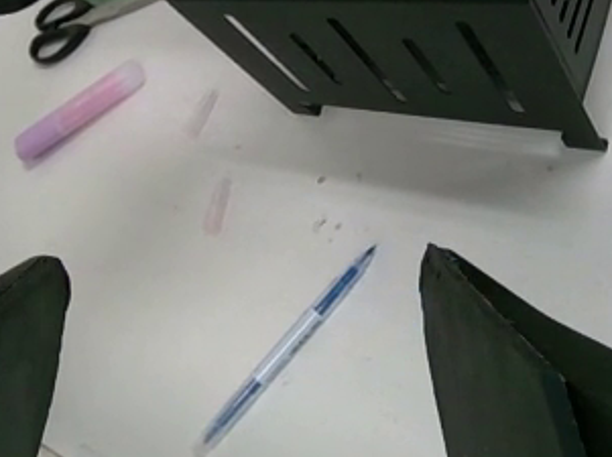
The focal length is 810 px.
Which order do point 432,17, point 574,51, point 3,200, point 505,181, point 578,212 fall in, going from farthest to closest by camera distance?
point 3,200, point 505,181, point 578,212, point 574,51, point 432,17

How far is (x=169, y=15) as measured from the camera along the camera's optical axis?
58.6 centimetres

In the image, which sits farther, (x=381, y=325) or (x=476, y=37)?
(x=381, y=325)

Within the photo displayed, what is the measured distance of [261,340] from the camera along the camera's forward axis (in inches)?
17.54

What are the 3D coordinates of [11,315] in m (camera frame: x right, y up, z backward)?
(-0.044, -0.013, -0.118)

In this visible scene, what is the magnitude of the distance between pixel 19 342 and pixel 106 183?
1.467 ft

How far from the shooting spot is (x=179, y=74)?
556mm

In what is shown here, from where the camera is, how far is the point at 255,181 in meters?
0.488

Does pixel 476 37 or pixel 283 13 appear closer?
pixel 476 37

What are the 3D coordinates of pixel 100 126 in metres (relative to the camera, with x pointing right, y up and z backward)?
(-0.151, 0.075, -0.581)

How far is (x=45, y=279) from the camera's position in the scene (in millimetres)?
134

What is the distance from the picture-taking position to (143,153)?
1.797 ft

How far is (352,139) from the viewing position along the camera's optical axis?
462mm

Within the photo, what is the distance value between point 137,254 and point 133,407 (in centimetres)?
9.8

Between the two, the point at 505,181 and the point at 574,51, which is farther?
the point at 505,181

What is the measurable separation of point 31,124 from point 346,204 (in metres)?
0.309

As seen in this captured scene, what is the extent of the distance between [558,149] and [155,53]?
310 mm

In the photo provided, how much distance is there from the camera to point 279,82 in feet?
1.462

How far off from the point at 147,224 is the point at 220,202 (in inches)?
2.30

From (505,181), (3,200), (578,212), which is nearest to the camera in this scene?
(578,212)

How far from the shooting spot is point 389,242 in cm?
42.6

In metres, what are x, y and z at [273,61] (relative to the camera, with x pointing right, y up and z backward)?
(-0.018, 0.088, -0.420)

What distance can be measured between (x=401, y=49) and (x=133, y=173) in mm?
255
